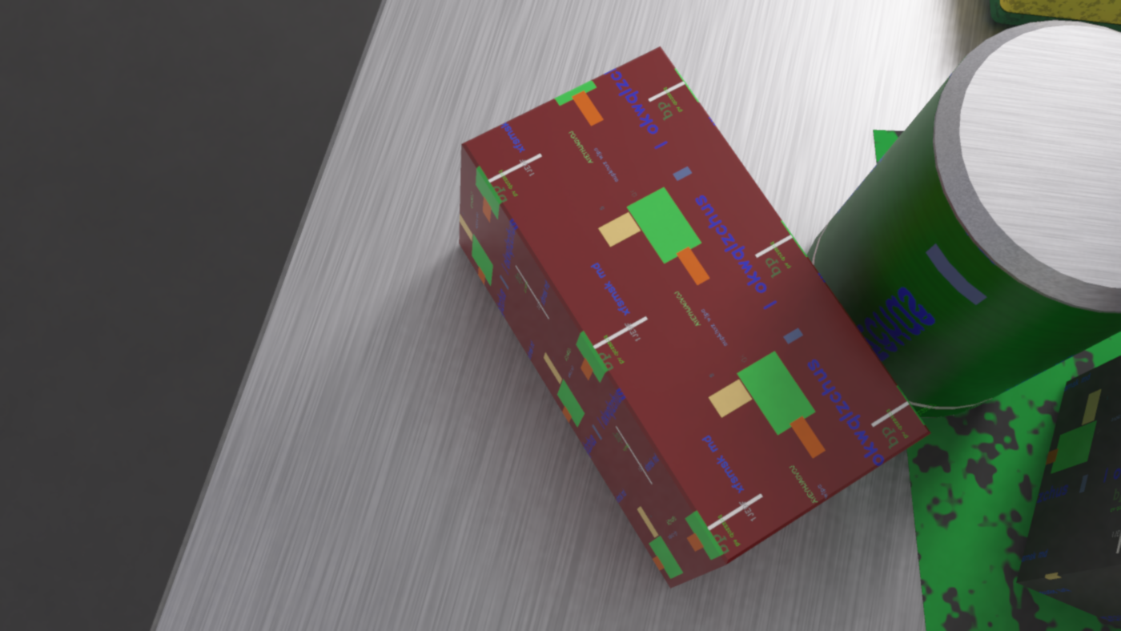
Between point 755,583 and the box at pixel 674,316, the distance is 9.7 cm.
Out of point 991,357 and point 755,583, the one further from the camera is point 755,583.
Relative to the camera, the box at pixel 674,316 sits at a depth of 26.9 cm.
